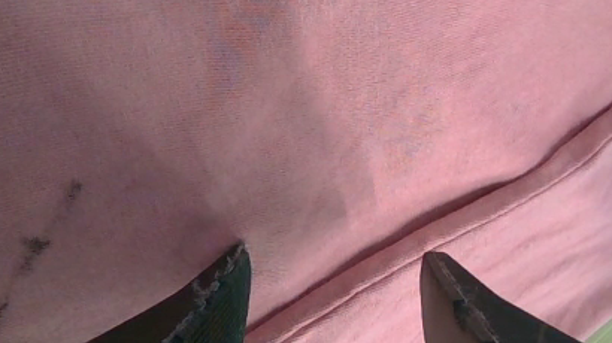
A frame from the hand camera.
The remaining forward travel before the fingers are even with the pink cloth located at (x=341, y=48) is 3.2 centimetres.
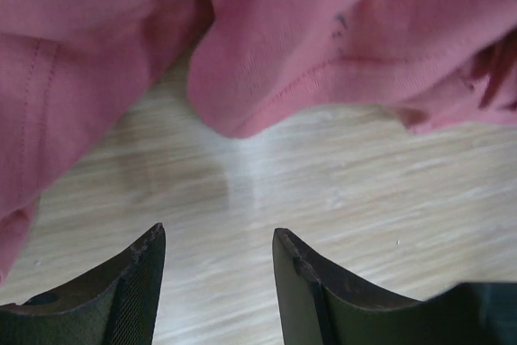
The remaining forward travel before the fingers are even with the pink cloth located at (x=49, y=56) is 3.0 centimetres.
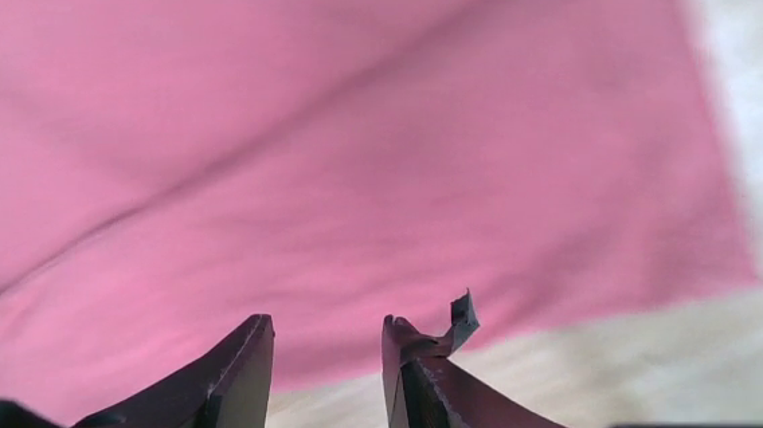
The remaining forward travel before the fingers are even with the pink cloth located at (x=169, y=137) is 13.2 centimetres.
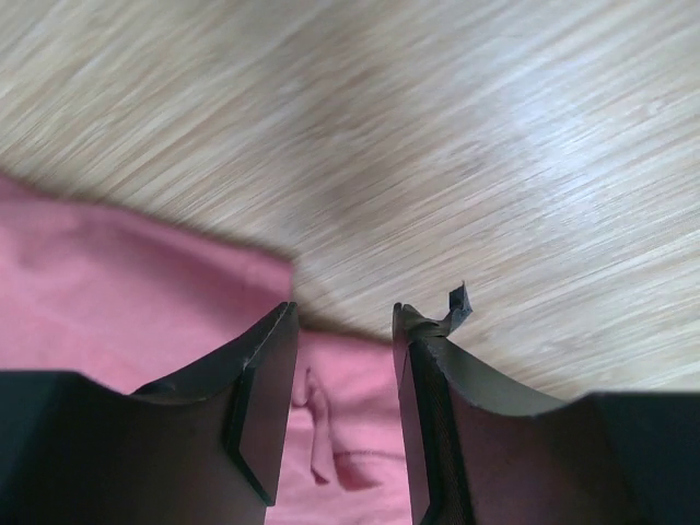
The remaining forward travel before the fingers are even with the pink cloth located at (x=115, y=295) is 3.4 centimetres.
